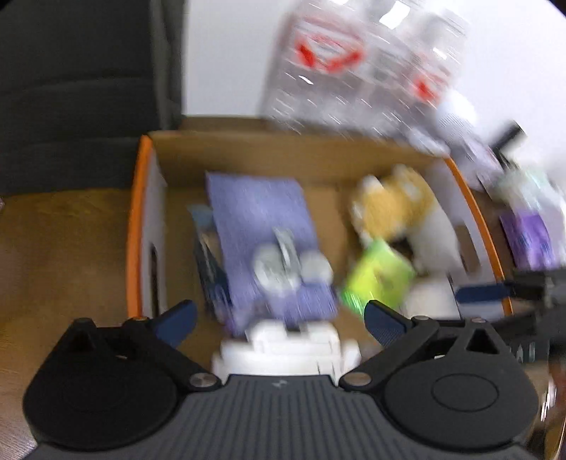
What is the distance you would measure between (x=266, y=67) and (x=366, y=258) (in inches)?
9.33

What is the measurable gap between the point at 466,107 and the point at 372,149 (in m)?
0.183

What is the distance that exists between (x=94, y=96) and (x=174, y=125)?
0.117 metres

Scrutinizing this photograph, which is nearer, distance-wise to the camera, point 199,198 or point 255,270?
point 255,270

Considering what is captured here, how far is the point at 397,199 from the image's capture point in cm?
23.3

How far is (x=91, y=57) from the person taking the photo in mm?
108

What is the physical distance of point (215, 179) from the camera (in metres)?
0.218

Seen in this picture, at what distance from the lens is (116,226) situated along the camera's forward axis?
8.29 inches

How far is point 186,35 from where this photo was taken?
0.665 feet

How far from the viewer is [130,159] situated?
7.90 inches

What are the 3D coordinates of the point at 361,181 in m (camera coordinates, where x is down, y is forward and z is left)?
(-0.062, 0.278, -0.087)

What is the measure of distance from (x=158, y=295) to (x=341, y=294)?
0.478ft

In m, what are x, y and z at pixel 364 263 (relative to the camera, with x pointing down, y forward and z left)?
(0.021, 0.218, -0.070)

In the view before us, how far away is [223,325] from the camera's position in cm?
19.7

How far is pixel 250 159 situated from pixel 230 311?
0.128m

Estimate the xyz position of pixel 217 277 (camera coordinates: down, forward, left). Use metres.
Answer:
(0.029, 0.186, 0.047)

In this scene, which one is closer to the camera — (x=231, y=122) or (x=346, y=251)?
(x=346, y=251)

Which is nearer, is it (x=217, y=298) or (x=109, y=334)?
(x=109, y=334)

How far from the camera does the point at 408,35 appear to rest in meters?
0.205

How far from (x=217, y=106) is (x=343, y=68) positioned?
166 millimetres

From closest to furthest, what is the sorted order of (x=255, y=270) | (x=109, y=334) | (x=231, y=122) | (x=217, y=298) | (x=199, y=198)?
(x=109, y=334)
(x=217, y=298)
(x=255, y=270)
(x=199, y=198)
(x=231, y=122)

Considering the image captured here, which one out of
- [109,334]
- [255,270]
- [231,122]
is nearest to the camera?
[109,334]

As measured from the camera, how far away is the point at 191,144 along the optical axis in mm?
193
